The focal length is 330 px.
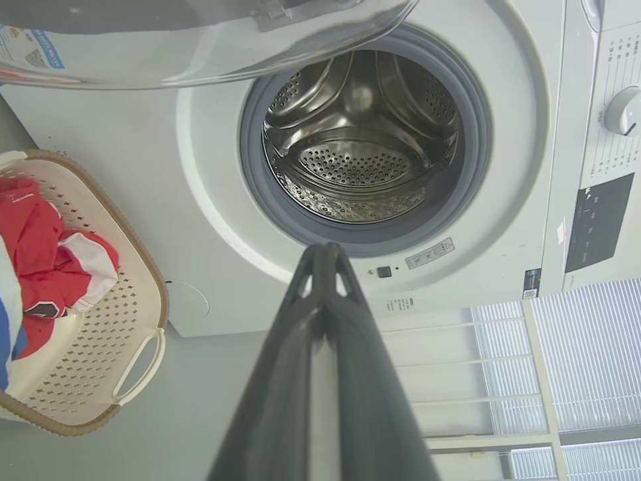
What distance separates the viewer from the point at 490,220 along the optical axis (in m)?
0.473

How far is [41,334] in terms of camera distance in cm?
45.2

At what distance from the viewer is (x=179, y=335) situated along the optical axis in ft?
2.506

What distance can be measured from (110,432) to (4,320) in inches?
13.40

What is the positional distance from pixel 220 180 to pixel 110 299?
0.263 metres

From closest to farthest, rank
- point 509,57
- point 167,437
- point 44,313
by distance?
1. point 509,57
2. point 44,313
3. point 167,437

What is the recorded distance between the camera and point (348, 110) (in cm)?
78.1

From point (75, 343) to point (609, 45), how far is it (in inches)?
31.97

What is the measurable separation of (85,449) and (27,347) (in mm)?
216

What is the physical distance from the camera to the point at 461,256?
1.701 feet

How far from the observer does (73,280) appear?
461 mm

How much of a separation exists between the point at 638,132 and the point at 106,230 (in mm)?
713

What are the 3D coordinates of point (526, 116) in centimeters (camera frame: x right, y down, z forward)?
(25.8, -15.6, 38.7)

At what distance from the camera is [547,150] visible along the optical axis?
39.6cm

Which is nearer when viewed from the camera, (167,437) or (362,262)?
(362,262)

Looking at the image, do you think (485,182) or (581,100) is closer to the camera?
(581,100)

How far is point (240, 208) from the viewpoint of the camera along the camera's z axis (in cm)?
52.2

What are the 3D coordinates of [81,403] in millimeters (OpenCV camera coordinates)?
(-303, 207, 421)

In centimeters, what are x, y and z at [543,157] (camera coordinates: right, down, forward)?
(28.9, -10.7, 40.1)

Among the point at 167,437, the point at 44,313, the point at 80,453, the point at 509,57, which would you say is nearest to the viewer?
the point at 509,57

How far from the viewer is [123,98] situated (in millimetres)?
425

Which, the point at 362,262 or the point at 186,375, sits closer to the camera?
the point at 362,262

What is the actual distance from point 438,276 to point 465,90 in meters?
0.294
